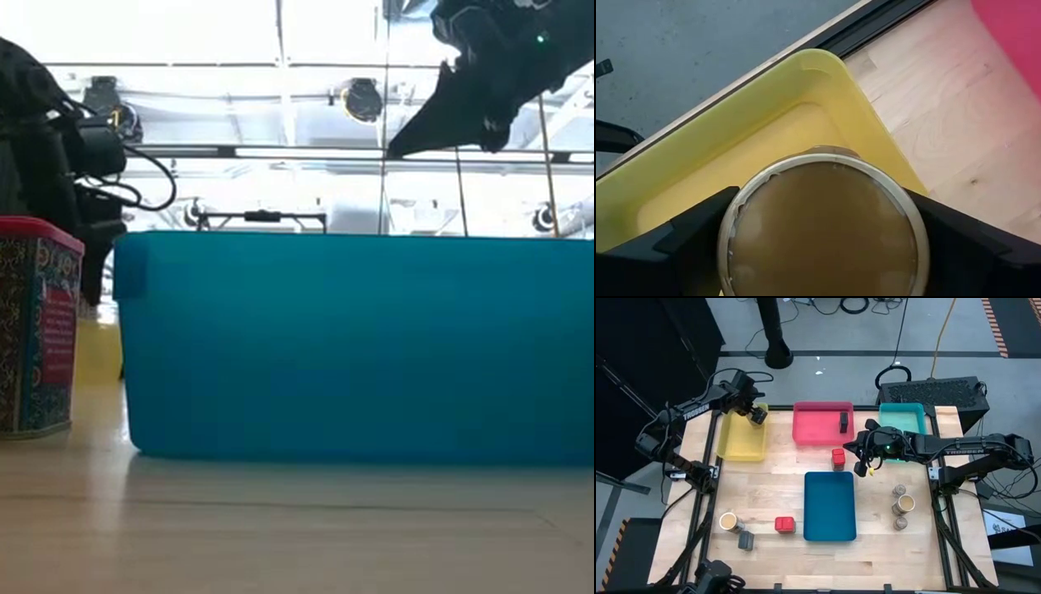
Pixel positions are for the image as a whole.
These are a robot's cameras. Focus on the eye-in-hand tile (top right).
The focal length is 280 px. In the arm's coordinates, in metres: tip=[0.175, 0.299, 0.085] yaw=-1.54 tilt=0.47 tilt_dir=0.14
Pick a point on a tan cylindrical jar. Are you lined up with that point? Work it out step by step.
Tan cylindrical jar: at (825, 233)
Where the gripper would land: (814, 202)
Gap right in the picture ~ 0.002 m
Gap up in the picture ~ -0.005 m
Picture right, in the arm's axes = (cos(yaw), sin(yaw)) = (cos(-1.54), sin(-1.54)) = (0.031, -1.000)
Picture up, in the arm's axes = (-sin(yaw), cos(yaw)) = (1.000, 0.031)
Move = gap right * picture right + gap up * picture up = 0.002 * (0.031, -1.000) + (-0.005) * (1.000, 0.031) = (-0.005, -0.002) m
Goal = tip + move = (0.175, 0.299) + (-0.005, -0.002) = (0.170, 0.297) m
Length of the move = sqrt((-0.005)**2 + (-0.002)**2) = 0.005 m
Lined up (within 0.02 m)? 0.005 < 0.02, so yes
